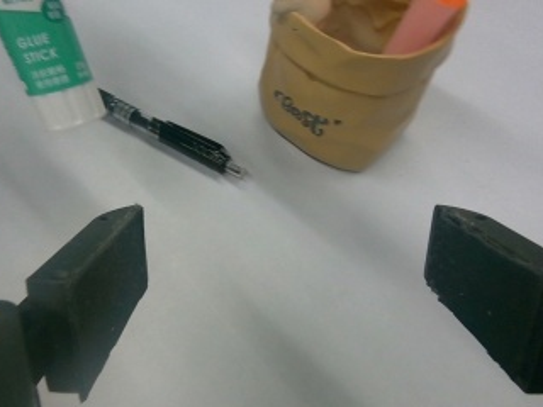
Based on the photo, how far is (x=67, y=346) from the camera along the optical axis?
0.06 m

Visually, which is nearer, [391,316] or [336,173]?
[391,316]

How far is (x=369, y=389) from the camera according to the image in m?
0.15

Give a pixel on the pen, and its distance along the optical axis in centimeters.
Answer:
(173, 134), 20.2 centimeters

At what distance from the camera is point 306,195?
0.19 meters

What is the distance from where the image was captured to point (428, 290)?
0.17 meters

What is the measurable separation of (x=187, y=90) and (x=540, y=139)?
20.7cm

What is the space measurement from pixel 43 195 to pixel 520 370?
212mm

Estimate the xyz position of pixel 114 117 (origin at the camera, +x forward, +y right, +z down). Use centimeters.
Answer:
(21.5, -9.4, -5.1)

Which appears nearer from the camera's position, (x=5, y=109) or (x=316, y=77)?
(x=316, y=77)

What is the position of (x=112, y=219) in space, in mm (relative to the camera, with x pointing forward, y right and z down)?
(85, -38, 4)

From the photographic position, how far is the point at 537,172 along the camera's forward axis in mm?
202

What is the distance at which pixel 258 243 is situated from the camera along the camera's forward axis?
18.0 centimetres

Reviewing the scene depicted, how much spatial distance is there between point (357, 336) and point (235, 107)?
14.5 centimetres

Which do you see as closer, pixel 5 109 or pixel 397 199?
pixel 397 199

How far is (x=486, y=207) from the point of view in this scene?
0.629 feet

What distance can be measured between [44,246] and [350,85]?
0.535ft

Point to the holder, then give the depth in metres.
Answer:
(352,83), 0.147 metres

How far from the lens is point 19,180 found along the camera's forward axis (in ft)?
0.65
